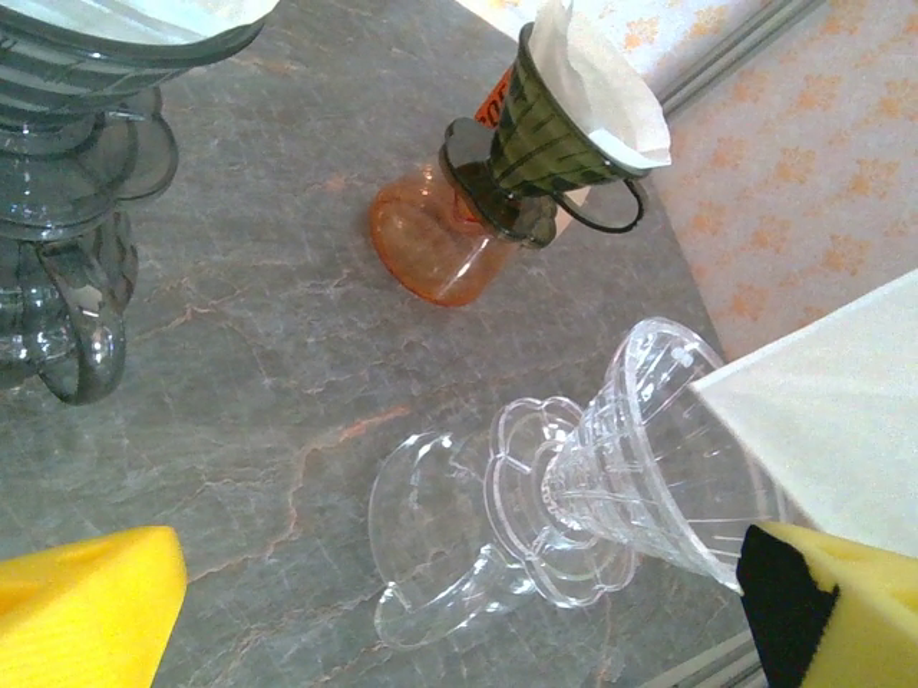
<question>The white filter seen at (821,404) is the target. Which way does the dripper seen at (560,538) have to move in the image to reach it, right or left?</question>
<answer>right</answer>
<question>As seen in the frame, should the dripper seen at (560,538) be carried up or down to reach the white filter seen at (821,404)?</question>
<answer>up</answer>
